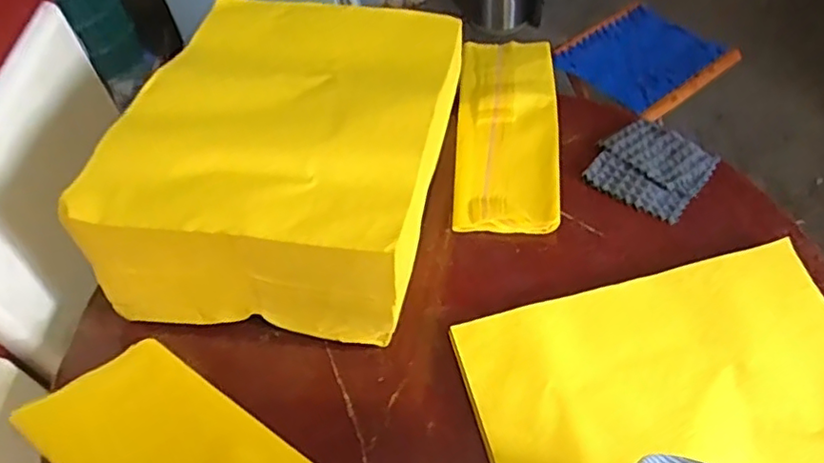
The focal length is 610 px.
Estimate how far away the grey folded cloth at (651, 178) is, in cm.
69.1
